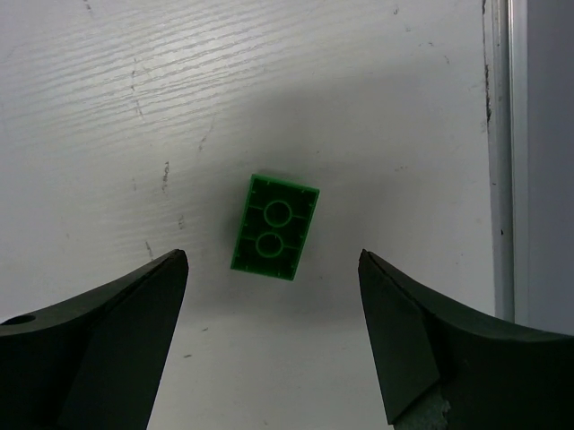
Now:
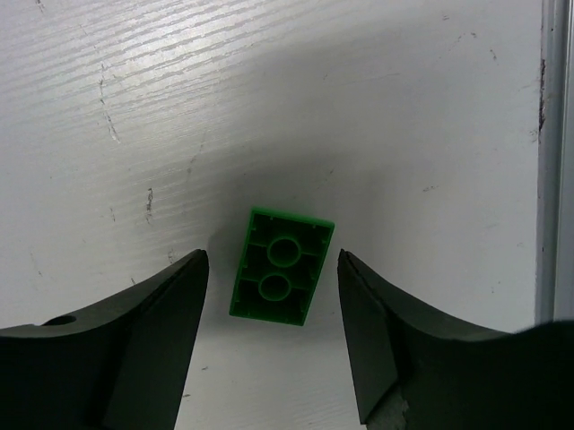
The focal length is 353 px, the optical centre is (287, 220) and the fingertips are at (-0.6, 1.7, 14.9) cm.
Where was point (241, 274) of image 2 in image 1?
[241, 232]
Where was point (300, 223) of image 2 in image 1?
[291, 188]
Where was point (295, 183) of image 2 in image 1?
[288, 158]
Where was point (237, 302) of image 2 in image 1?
[237, 257]
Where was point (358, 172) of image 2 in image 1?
[340, 152]
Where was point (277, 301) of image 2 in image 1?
[271, 257]
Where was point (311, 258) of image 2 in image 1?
[300, 220]
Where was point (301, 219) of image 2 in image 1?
[293, 184]
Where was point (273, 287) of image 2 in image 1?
[268, 244]
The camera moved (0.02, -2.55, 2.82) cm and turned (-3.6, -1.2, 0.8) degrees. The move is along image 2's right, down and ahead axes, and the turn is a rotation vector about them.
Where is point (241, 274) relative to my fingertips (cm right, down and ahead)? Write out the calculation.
In image 1: (241, 232)
Lens distortion: small
Corrected for the turn = (241, 232) rotated by (3.6, 1.2, -0.8) degrees = (249, 210)
Shift in y = 210 - 274 = -64 px
Pixels from centre = 210 - 220 = -10 px
Depth = (focal length × move down - pixels from centre × move ahead) / shift = (353 × (-2.55) - (-10) × 2.82) / (-64) = (-900.15 - (-28.2)) / (-64) = -871.95 / (-64) = 13.6 cm
Right of the camera = (x - centre x) × depth / focal length = (241 - 287) × 13.6 / 353 = -1.8 cm
Down from the camera = (y - centre y) × depth / focal length = (274 - 220) × 13.6 / 353 = 2.1 cm
Offset = (right, down, depth) - fingertips = (-1.8, 2.1, 13.6) - (-0.6, 1.7, 14.9) = (-1.2, 0.4, -1.3) cm
Would the fingertips close on that exact spot? yes
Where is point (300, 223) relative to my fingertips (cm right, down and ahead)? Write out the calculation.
In image 1: (291, 188)
Lens distortion: small
Corrected for the turn = (291, 188) rotated by (3.6, 1.2, -0.8) degrees = (298, 165)
Shift in y = 165 - 223 = -58 px
Pixels from centre = 165 - 220 = -55 px
Depth = (focal length × move down - pixels from centre × move ahead) / shift = (353 × (-2.55) - (-55) × 2.82) / (-58) = (-900.15 - (-155.1)) / (-58) = -745.05 / (-58) = 12.8 cm
Right of the camera = (x - centre x) × depth / focal length = (300 - 287) × 12.8 / 353 = 0.5 cm
Down from the camera = (y - centre y) × depth / focal length = (223 - 220) × 12.8 / 353 = 0.1 cm
Offset = (right, down, depth) - fingertips = (0.5, 0.1, 12.8) - (-0.6, 1.7, 14.9) = (1.1, -1.6, -2.1) cm
Would the fingertips close on that exact spot? no
